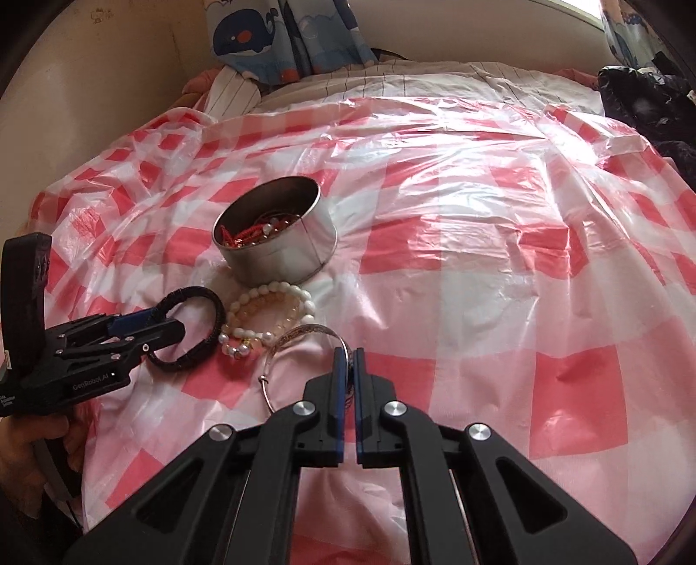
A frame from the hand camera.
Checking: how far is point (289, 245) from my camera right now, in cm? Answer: 18.1 centimetres.
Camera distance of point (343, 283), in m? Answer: 0.183 metres.
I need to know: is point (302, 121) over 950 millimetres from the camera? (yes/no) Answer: No.
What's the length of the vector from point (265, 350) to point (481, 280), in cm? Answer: 14.5 centimetres.
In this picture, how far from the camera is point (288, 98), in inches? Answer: 24.6 inches.
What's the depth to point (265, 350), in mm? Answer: 167 millimetres.
